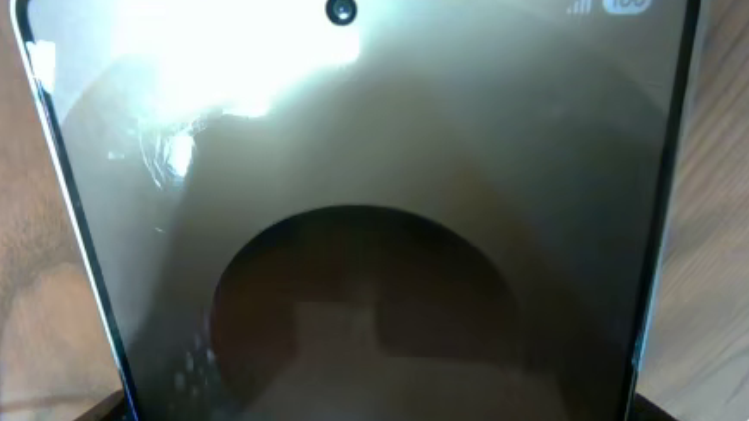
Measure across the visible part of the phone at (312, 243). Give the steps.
Real size ~ 7.9 cm
Edges: (81, 243), (661, 243)
Apparent size = 661 - 81 = 580 px
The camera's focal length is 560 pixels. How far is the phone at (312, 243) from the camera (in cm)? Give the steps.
Depth = focal length * real size / apparent size = 560 * 7.9 / 580 = 7.6 cm
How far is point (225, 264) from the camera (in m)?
0.078
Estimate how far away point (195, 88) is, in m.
0.068
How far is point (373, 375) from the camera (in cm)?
8.5
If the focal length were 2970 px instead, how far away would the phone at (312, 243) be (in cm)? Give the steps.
Depth = focal length * real size / apparent size = 2970 * 7.9 / 580 = 40.5 cm
